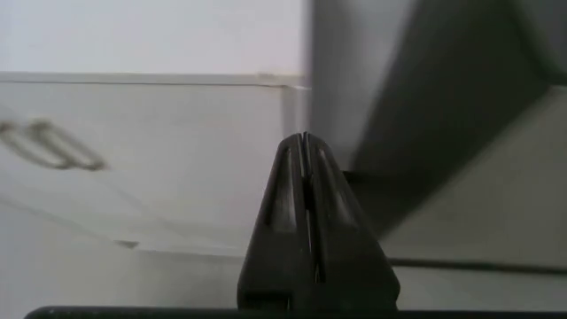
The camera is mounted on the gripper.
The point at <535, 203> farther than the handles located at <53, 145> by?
3.5 in.
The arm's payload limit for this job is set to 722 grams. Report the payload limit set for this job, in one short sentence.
The payload limit is 722 grams.
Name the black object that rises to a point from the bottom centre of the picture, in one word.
Gripper
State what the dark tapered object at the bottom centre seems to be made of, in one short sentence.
It seems to be made of black plastic.
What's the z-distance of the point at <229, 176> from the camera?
16.2 in.
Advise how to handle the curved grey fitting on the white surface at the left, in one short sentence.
Grasp it firmly around the curved part and pull gently without scraping the white surface.
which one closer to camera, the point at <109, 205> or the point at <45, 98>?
The point at <45, 98>.
